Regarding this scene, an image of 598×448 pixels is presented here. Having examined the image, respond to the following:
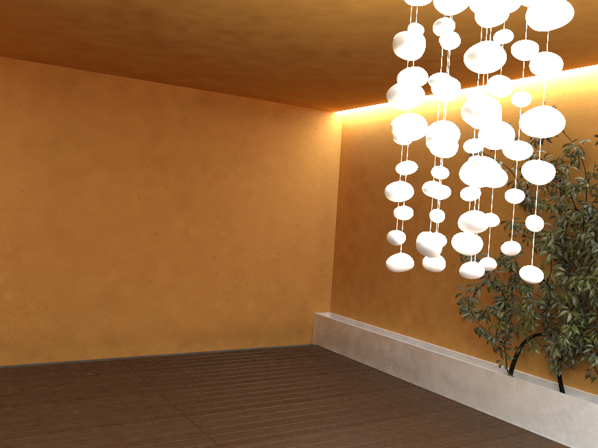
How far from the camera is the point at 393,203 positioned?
22.9 ft

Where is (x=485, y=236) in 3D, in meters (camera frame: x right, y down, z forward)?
(1.78, 0.12, 5.85)

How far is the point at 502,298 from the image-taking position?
17.1 ft

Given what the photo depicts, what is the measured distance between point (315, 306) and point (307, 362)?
1120 millimetres

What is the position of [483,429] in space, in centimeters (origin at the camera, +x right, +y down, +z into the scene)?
(150, 168, 501)

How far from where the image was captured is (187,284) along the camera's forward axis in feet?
22.6

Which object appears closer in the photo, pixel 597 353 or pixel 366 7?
pixel 366 7

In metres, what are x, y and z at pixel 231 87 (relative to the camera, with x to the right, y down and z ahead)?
(-0.74, -1.49, 6.61)

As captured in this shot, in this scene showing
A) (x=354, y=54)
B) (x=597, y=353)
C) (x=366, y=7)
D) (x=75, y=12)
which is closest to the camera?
(x=366, y=7)

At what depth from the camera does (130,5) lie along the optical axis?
13.2 feet

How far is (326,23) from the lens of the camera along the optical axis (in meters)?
4.17

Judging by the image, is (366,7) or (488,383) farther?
(488,383)

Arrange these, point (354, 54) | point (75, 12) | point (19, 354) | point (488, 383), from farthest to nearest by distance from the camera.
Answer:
point (19, 354)
point (488, 383)
point (354, 54)
point (75, 12)

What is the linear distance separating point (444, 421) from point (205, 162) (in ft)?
12.3

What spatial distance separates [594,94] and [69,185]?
16.2 ft

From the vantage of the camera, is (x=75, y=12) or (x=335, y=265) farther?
(x=335, y=265)

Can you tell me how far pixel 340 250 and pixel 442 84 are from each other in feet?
18.6

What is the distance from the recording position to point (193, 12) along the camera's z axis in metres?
4.09

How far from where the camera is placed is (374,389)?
595cm

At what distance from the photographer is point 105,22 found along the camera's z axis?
4434mm

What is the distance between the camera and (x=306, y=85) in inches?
246

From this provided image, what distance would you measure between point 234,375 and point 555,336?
9.92ft

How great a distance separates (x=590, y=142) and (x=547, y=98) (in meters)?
0.59
